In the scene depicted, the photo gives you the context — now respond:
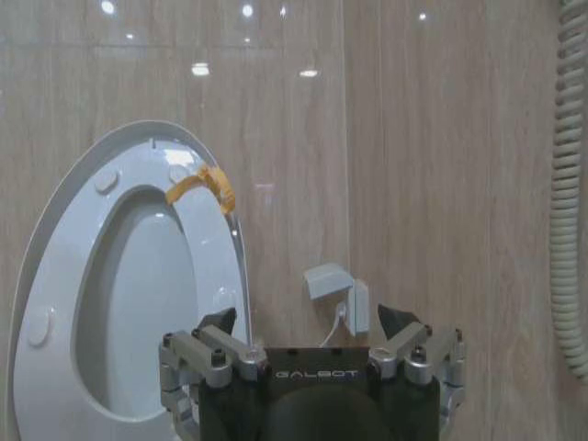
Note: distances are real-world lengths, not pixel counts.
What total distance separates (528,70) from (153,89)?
829 millimetres

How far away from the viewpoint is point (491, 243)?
1.190 feet

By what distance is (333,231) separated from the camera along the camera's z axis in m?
0.897

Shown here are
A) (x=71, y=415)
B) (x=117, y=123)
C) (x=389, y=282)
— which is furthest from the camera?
(x=117, y=123)

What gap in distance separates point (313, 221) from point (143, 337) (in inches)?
19.74

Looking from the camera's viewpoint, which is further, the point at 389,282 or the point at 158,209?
the point at 389,282

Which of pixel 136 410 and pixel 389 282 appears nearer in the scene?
pixel 136 410

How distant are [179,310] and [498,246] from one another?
516 millimetres

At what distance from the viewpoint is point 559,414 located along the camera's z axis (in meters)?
0.284

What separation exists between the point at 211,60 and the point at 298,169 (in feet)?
1.092

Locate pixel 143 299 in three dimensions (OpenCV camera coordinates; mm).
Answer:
(-288, 108, 563)

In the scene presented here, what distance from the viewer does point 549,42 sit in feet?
0.955

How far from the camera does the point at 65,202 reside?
0.542 metres

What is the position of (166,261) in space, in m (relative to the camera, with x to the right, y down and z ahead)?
(-0.248, 0.056, 0.572)

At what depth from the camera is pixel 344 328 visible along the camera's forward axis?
850mm

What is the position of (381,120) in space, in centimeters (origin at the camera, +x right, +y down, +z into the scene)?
(18.8, -16.8, 65.8)

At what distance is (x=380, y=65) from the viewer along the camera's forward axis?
658 millimetres

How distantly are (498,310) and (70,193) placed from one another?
69.5 centimetres

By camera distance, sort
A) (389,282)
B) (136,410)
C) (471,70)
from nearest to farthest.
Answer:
(471,70)
(136,410)
(389,282)

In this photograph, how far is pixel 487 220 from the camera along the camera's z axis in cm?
36.9

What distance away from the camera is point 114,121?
2.654 feet

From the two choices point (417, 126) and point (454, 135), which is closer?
point (454, 135)

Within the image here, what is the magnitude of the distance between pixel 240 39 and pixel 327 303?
0.627 m
